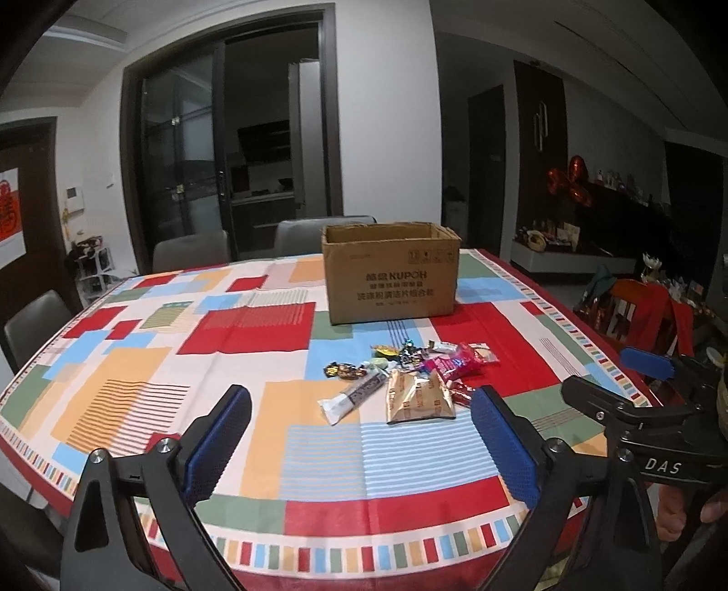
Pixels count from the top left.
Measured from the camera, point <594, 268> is 220cm away.
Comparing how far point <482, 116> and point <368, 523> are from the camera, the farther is point <482, 116>.
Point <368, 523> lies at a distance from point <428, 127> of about 174cm.
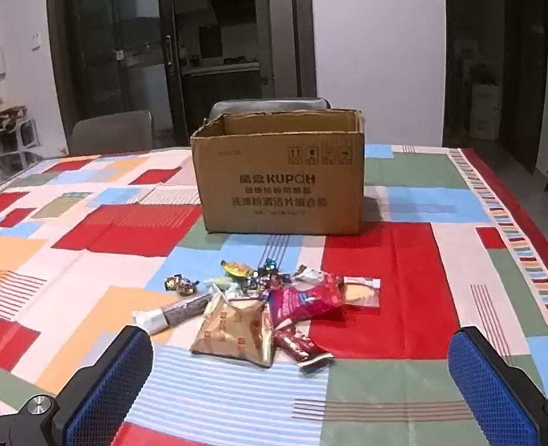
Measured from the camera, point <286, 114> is 57cm away.
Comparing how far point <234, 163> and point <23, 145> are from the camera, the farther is point <23, 145>.
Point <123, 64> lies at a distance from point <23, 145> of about 87cm.
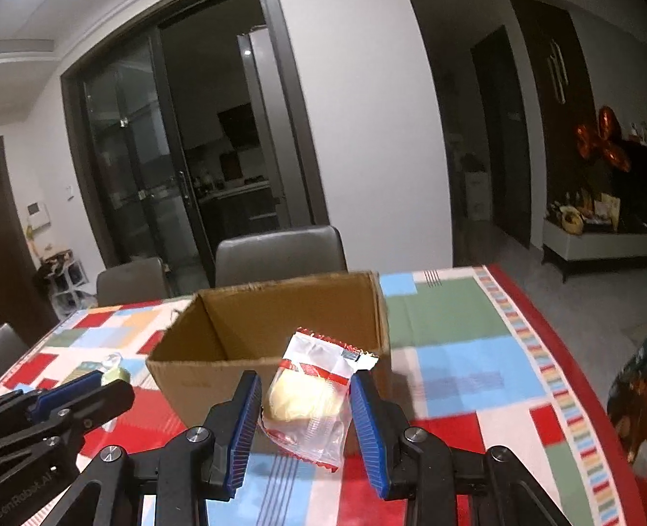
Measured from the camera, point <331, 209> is 141cm away.
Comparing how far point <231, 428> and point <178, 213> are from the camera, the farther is point <178, 213>.
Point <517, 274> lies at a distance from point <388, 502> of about 226cm.
